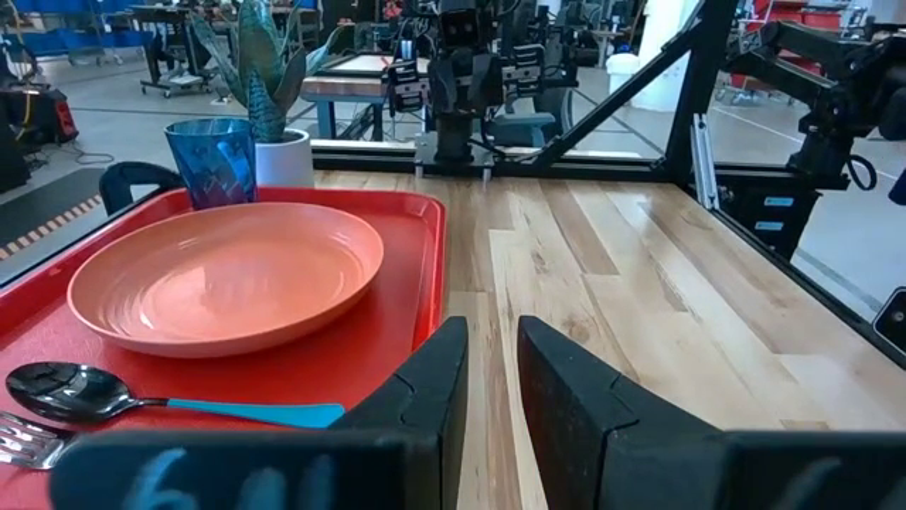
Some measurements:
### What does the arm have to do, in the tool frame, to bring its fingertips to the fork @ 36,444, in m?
Measured from the fingertips in the tool frame, the fork @ 36,444 lies 0.247 metres left, 0.130 metres down and 0.108 metres forward.

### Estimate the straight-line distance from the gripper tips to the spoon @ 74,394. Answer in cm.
Around 29.3 centimetres, I'd say.

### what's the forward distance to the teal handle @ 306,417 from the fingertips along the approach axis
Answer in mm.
141 millimetres or so.

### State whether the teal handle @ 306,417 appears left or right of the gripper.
Pretty sure it's left.

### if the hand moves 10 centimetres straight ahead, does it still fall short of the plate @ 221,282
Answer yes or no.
yes

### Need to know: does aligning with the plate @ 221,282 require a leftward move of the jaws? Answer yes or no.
yes

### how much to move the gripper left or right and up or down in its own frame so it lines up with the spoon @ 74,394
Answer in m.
The gripper should go 0.238 metres left and 0.112 metres down.

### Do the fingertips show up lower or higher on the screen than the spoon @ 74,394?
In the picture, the fingertips appear higher than the spoon @ 74,394.

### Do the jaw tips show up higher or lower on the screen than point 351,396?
In the picture, the jaw tips appear higher than point 351,396.

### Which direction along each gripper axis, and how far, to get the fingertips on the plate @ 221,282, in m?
The fingertips will meet the plate @ 221,282 after a gripper-frame move of 0.231 metres left, 0.111 metres down and 0.298 metres forward.

